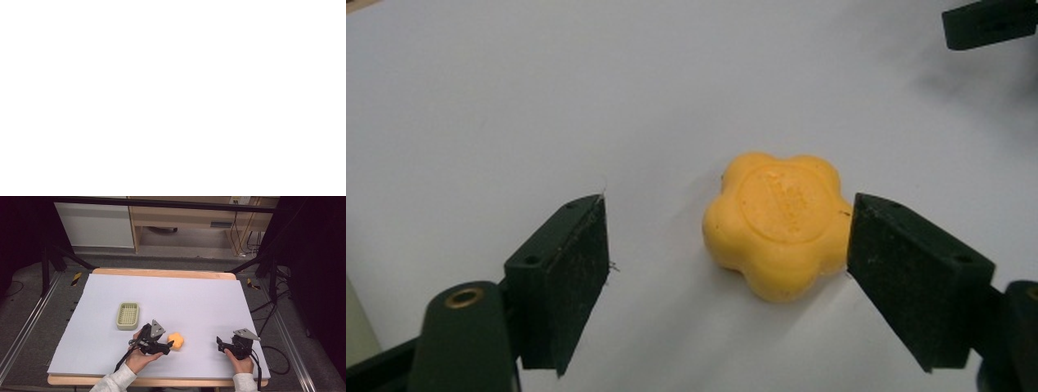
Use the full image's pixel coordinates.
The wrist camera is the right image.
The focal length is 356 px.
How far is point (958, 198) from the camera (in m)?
0.184
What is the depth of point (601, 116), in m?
0.219
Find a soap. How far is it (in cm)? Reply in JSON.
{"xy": [774, 223], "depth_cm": 13.7}
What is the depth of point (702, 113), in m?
0.218
